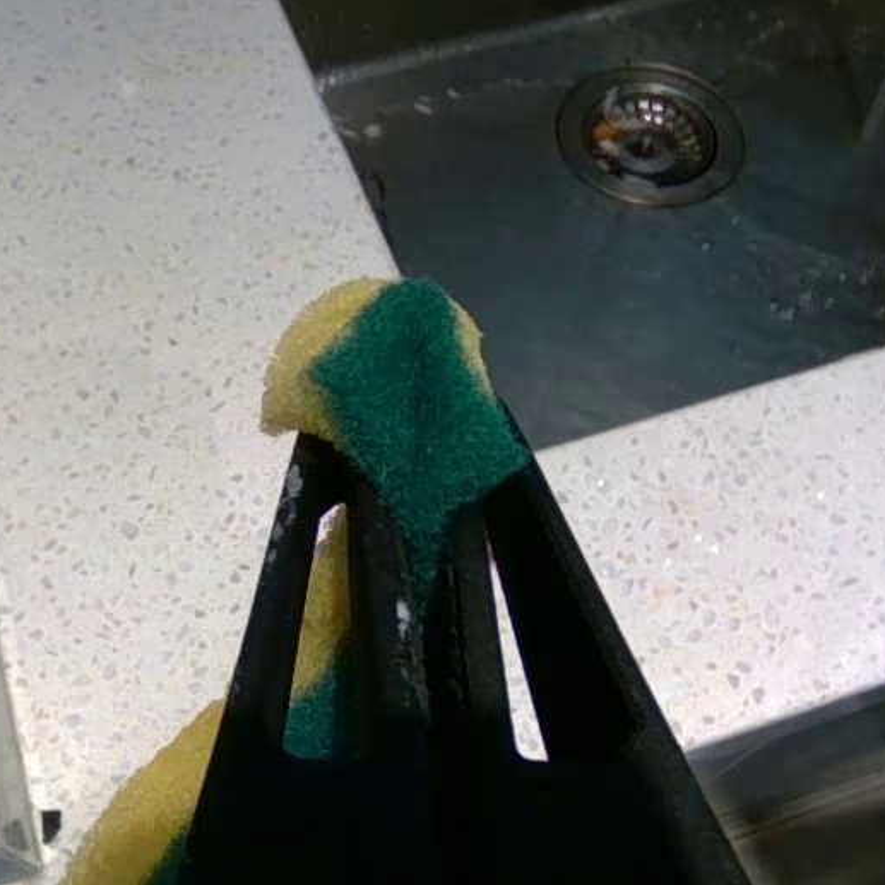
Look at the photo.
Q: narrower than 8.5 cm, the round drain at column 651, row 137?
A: nope
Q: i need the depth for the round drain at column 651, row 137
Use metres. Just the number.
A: 0.678
